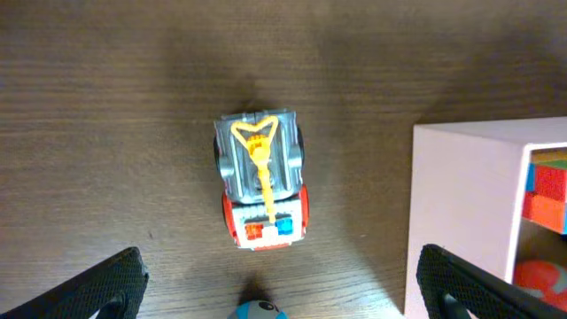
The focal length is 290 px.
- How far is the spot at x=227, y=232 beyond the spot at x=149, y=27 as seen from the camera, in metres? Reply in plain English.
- Relative to the camera, the spot at x=227, y=232 is deeper than the spot at x=149, y=27 by 0.036 m.
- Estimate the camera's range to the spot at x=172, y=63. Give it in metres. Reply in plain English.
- The spot at x=172, y=63 has a depth from the camera of 0.213 m.
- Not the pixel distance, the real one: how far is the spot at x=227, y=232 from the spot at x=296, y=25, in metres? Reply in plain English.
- Measured point to point, the spot at x=227, y=232 and the spot at x=296, y=25 are 0.175 m apart.
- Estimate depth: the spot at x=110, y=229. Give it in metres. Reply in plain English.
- Seen from the camera, the spot at x=110, y=229 lies at a depth of 0.232 m.
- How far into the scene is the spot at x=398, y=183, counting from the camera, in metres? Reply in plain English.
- The camera's distance to the spot at x=398, y=183 comes out to 0.251 m.
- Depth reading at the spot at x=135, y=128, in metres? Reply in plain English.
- Relative to the camera, the spot at x=135, y=128 sits at a depth of 0.220 m.
